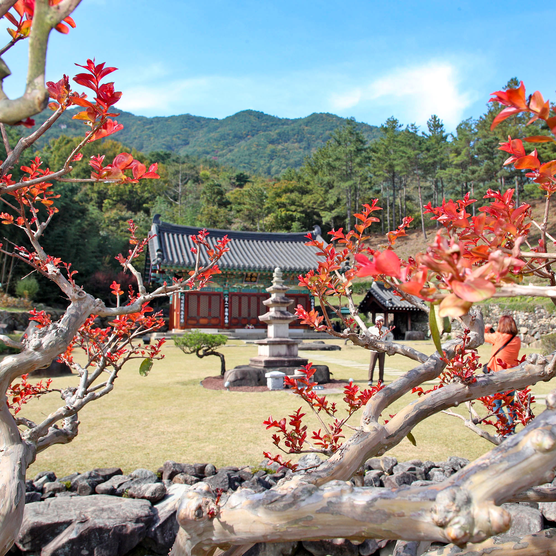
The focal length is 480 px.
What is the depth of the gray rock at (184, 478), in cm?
363.5
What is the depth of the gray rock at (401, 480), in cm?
358.2
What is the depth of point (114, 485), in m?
3.44
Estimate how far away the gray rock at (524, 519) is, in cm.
291.2
